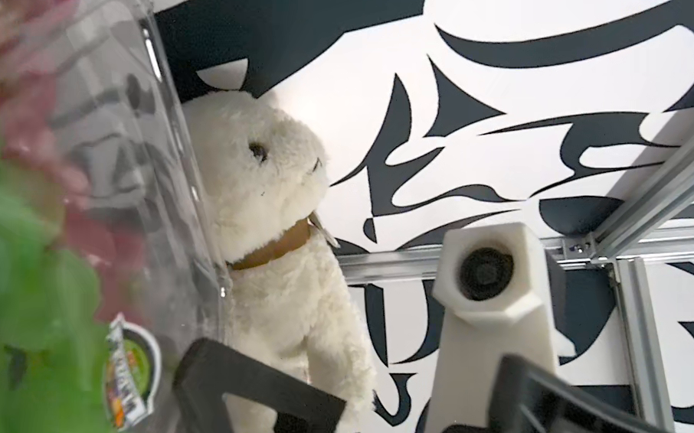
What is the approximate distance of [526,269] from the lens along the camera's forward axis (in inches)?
6.94

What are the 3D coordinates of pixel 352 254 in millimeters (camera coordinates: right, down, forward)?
(3, 56, 796)

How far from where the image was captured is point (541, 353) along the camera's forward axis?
0.550 feet

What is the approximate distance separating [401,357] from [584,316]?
250 mm

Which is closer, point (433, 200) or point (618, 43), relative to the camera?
point (618, 43)

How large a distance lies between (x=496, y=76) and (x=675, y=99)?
0.509 feet

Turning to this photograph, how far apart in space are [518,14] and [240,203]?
0.650 feet

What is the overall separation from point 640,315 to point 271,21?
25.10 inches

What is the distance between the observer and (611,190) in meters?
0.63

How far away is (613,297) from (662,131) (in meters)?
0.33

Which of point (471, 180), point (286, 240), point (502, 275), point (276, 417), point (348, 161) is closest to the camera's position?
point (276, 417)

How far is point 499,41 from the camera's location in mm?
370

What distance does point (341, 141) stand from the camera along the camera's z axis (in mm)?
465

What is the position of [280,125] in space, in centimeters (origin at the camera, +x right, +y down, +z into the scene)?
(-4.6, -5.5, 34.1)

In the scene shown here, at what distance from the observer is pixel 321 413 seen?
178mm

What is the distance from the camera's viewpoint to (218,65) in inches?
13.60

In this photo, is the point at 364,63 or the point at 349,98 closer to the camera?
the point at 364,63

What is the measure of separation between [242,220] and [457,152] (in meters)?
0.27

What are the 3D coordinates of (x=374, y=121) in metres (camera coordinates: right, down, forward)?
(0.019, -0.072, 0.444)

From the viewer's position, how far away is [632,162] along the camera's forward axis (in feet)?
1.85

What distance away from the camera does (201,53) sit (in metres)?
0.33

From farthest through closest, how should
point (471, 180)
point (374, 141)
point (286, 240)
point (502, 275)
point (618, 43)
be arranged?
point (471, 180), point (374, 141), point (618, 43), point (286, 240), point (502, 275)

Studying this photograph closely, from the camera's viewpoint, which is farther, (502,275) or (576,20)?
(576,20)
